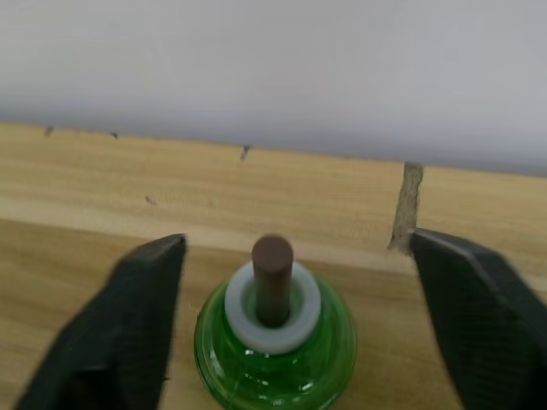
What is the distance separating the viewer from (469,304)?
73 mm

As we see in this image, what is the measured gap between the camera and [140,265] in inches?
3.08

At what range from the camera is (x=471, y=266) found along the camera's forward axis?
0.075m

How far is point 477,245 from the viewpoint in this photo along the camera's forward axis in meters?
0.083

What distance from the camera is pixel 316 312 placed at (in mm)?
100

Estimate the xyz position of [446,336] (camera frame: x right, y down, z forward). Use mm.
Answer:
(36, 27, 81)

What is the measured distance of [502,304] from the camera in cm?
6.6

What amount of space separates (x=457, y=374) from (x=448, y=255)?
0.023 m

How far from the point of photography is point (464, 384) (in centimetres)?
7.5

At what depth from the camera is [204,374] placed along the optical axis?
10.8cm

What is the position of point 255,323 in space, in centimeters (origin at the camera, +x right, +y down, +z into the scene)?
(-0.4, 2.9, 9.7)

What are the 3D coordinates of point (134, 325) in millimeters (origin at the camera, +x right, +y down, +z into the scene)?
(-24, 21, 67)

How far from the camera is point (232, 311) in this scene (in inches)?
3.88
